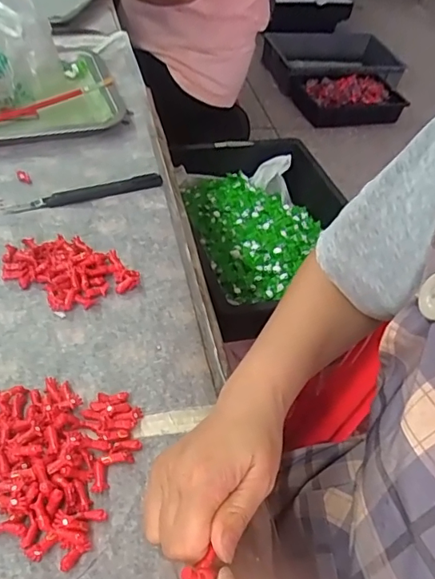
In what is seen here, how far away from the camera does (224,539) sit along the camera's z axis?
0.754ft

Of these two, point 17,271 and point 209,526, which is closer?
point 209,526

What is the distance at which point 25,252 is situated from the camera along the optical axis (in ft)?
1.41

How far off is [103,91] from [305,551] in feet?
1.86

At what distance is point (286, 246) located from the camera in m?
0.88

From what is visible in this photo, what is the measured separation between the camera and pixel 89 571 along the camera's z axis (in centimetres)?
25.6

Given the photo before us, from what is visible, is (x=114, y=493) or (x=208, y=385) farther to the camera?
(x=208, y=385)

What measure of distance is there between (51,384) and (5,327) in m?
0.07

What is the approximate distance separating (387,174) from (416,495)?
188mm

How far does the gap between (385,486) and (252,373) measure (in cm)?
11.0

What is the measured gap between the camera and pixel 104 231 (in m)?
0.48

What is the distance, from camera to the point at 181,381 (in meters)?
0.37

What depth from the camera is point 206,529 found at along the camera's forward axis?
232 millimetres

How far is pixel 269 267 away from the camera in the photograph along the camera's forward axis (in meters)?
0.84

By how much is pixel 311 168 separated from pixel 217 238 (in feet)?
0.89

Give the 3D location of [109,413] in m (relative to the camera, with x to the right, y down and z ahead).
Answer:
(-0.076, 0.087, 0.327)

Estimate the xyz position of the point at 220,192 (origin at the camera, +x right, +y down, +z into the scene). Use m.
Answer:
(-0.001, -0.173, 0.983)

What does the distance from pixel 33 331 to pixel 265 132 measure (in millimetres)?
1914

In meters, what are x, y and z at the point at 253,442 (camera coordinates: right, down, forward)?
(0.020, 0.087, 0.268)

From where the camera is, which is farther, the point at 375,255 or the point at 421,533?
the point at 375,255

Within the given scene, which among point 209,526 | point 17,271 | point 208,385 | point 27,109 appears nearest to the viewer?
point 209,526

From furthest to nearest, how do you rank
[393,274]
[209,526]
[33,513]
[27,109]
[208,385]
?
[27,109]
[208,385]
[393,274]
[33,513]
[209,526]

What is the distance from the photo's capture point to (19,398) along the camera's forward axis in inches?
12.99
